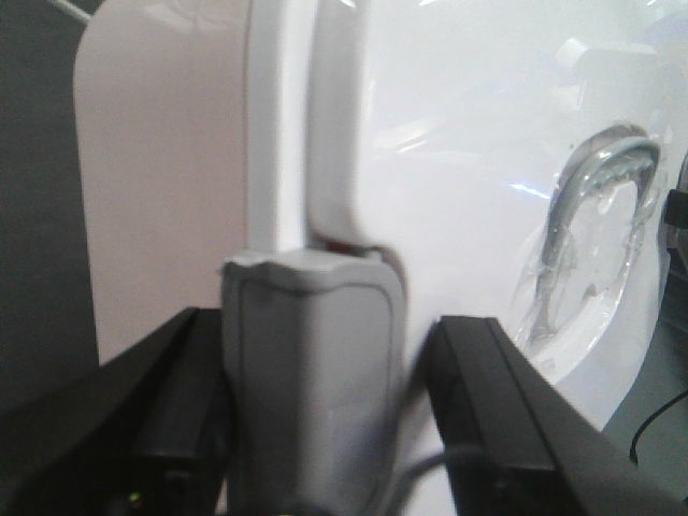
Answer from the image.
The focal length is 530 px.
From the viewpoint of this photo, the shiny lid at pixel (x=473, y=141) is 12 cm away.
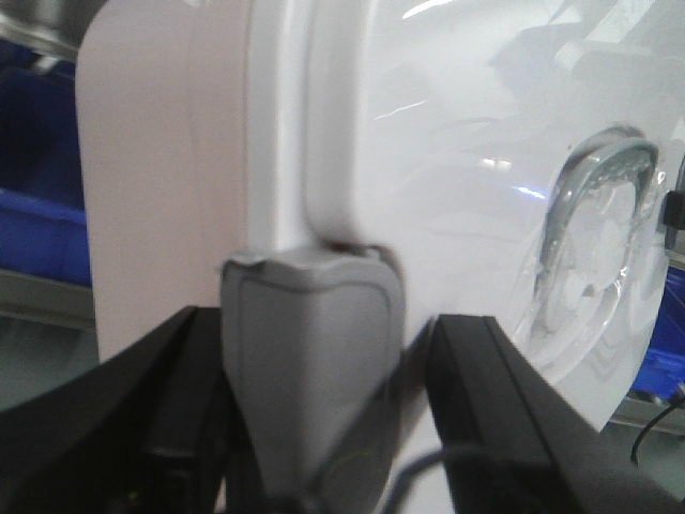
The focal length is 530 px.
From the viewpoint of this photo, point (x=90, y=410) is 7 cm away.
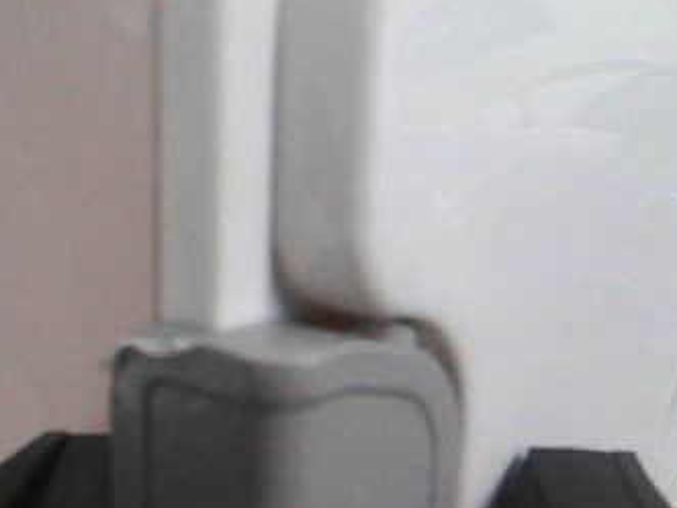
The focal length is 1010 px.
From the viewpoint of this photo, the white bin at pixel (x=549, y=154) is 11 cm away.
